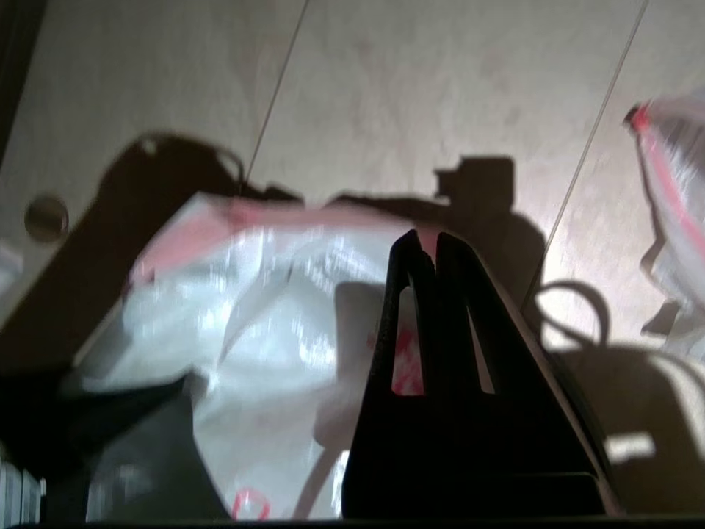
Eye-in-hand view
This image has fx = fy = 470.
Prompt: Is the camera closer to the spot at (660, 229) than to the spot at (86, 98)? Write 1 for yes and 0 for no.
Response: 1

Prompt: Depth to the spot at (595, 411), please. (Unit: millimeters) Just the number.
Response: 409

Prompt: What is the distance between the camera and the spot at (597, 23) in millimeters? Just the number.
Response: 402

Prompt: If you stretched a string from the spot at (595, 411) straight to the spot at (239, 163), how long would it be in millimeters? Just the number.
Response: 425

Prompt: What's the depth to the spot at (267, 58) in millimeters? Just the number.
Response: 493

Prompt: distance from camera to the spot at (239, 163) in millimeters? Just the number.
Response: 504

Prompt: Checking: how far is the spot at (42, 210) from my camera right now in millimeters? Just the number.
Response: 575

